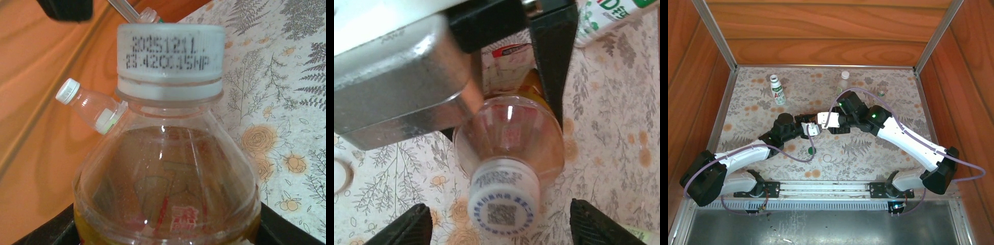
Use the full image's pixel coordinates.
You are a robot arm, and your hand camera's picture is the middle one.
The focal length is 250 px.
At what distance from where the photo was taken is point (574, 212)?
8.9cm

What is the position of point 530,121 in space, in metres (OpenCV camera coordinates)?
(0.017, 0.000, 0.126)

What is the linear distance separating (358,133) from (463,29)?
0.038m

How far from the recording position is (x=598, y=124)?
0.454m

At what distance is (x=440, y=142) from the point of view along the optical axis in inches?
12.48

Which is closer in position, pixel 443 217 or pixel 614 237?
pixel 614 237

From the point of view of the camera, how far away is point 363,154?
0.904ft

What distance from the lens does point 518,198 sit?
9.4 cm

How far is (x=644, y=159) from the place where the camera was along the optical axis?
0.504m

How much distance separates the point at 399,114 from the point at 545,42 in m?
0.073

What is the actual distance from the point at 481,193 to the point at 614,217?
437mm

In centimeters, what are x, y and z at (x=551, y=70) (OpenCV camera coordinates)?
(2.5, -2.4, 11.8)

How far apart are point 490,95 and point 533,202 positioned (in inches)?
2.34

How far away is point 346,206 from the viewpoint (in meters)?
0.261

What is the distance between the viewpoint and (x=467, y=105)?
60mm

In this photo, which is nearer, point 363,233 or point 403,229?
point 403,229

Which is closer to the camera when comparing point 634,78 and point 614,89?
point 614,89

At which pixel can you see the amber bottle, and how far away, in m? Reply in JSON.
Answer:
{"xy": [510, 136], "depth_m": 0.121}
